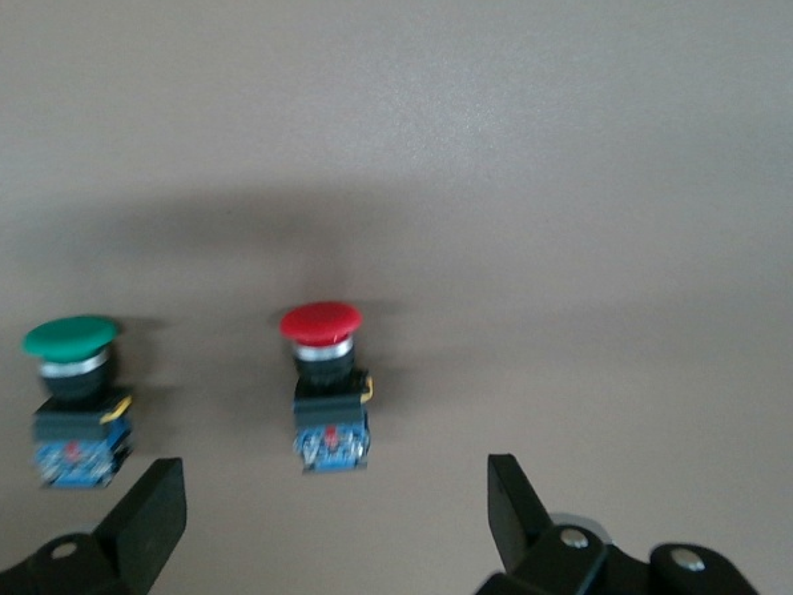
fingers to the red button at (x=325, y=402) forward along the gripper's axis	8.2 centimeters.
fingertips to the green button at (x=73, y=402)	15.9 centimeters.
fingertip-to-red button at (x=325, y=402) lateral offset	Left: 1.0 centimeters.
